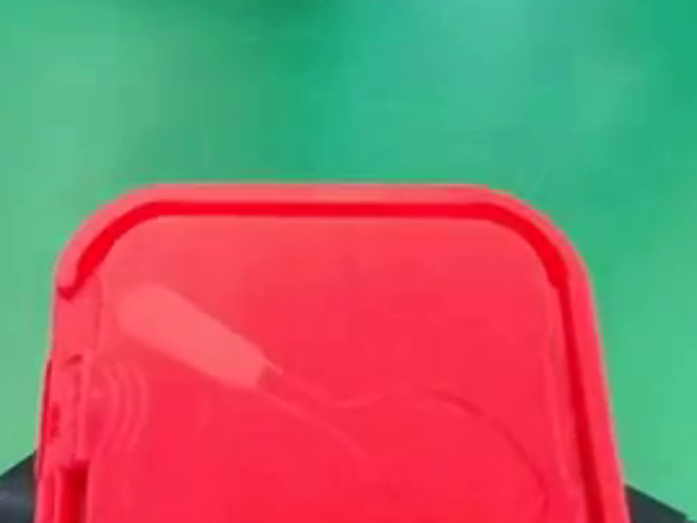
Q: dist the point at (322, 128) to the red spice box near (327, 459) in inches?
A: Around 8.1 inches.
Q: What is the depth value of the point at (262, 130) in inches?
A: Around 10.2 inches.
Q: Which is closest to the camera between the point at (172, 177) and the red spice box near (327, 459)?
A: The red spice box near (327, 459).
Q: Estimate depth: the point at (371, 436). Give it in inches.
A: Around 2.7 inches.
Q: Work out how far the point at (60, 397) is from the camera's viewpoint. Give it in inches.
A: Around 2.7 inches.
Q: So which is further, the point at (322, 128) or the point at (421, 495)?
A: The point at (322, 128).
